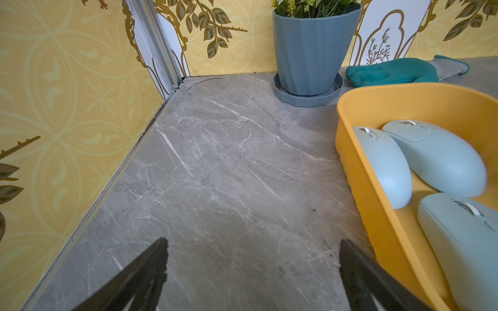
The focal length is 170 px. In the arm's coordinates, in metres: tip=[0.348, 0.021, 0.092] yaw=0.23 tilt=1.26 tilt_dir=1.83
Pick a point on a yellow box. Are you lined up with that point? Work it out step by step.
Yellow box: at (365, 105)
Spot straight below the gripper: (260, 283)
Error right in the image: about 0.150 m
Error up in the image: about 0.169 m
Image right, in the arm's axes = (cos(yaw), sin(yaw)) = (cos(0.23), sin(0.23)) = (0.974, 0.228)
Image up, in the arm's axes = (-sin(yaw), cos(yaw)) = (-0.228, 0.974)
Move = error right * image right + error up * image up = 0.150 * (0.974, 0.228) + 0.169 * (-0.228, 0.974) = (0.108, 0.199) m
Target = tip + move = (0.348, 0.021) + (0.108, 0.199) = (0.456, 0.220) m
Length of the move = sqrt(0.108^2 + 0.199^2) = 0.226 m
Lined up (within 0.02 m)? 0.226 >= 0.02, so no
